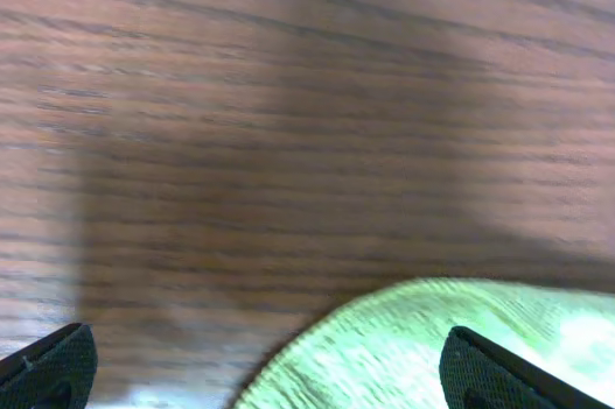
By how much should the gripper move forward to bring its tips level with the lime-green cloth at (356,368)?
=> 0.012 m
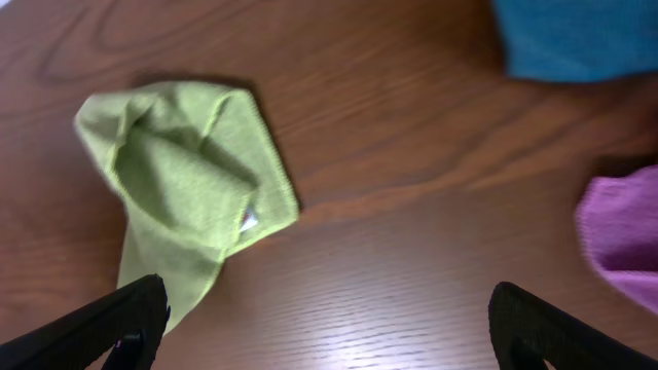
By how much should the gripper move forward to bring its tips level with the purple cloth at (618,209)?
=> 0.097 m
